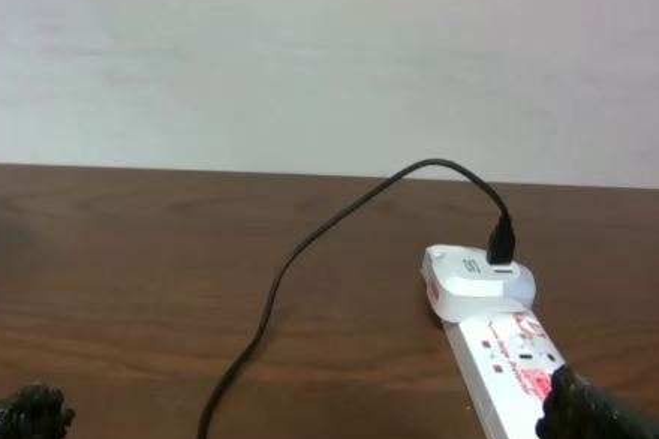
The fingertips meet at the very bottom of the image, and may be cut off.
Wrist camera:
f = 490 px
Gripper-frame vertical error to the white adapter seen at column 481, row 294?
It's 9.5 cm down.
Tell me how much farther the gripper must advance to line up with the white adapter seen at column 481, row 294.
21.5 cm along the approach axis.
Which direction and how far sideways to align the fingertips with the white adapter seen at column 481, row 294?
Roughly 12.9 cm to the right.
